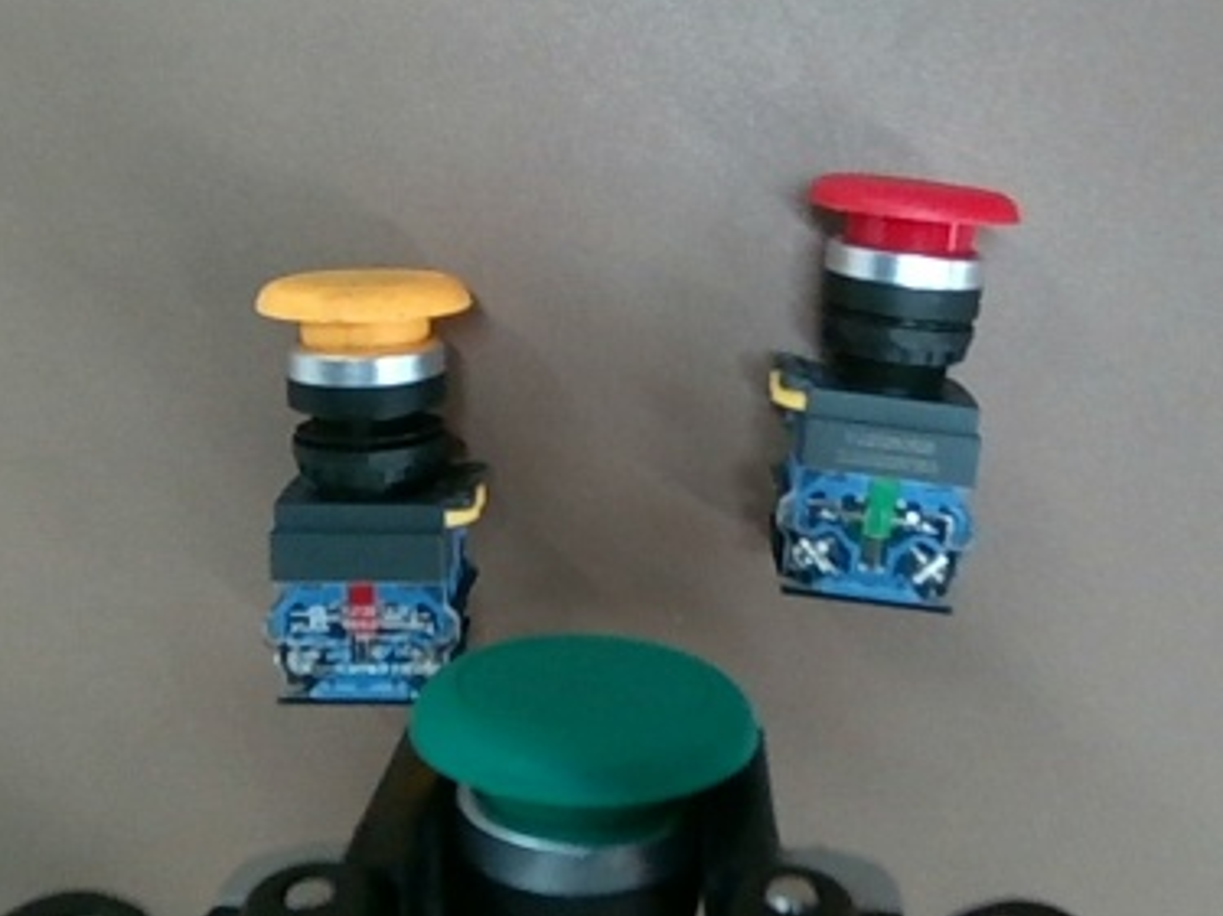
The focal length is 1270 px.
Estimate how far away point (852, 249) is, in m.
0.228
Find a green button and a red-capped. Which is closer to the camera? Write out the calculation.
Green button: pixel (582, 735), depth ≈ 14.1 cm
Red-capped: pixel (895, 213), depth ≈ 21.8 cm
Compare the depths: 14.1 < 21.8
Closer: green button
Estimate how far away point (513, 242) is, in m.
0.252
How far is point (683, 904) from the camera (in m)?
0.140
